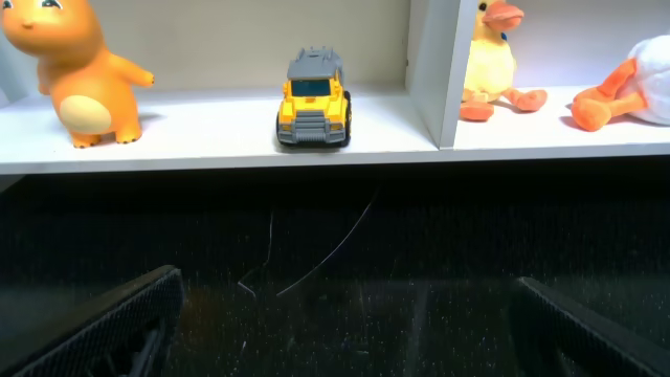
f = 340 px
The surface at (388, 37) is 5.3 centimetres above the shelf.
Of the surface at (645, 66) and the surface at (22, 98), the surface at (22, 98) is lower.
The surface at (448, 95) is 4.5 centimetres above the shelf.
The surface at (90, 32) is 9.8 centimetres above the shelf.
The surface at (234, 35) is 6.4 centimetres above the shelf.
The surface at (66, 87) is 5.9 centimetres above the shelf.
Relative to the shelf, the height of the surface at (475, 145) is 0.0 centimetres.
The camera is 14.4 centimetres above the shelf.
